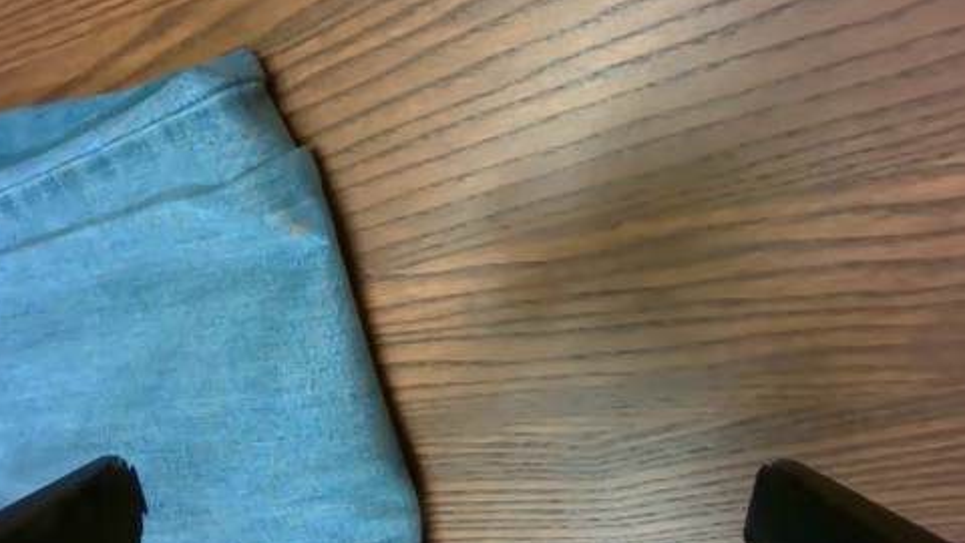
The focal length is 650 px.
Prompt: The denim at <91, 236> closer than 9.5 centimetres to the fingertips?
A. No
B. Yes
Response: A

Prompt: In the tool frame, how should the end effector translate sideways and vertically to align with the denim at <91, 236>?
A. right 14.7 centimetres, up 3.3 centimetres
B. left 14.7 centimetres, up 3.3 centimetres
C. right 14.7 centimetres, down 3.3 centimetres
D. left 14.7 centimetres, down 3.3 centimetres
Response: D

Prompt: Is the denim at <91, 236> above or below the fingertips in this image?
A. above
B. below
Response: A

